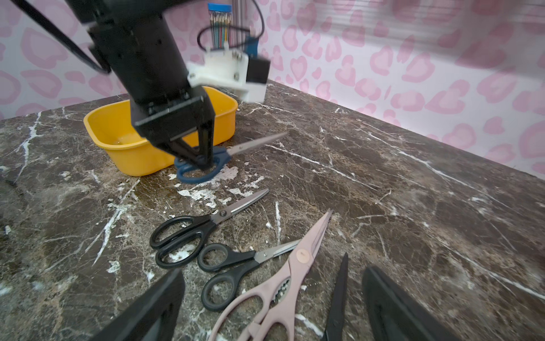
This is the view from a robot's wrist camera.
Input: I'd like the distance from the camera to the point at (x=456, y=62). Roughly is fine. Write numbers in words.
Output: sixteen inches
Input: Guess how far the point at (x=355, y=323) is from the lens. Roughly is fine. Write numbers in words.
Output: seven inches
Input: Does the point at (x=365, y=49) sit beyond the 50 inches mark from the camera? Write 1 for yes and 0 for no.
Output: 0
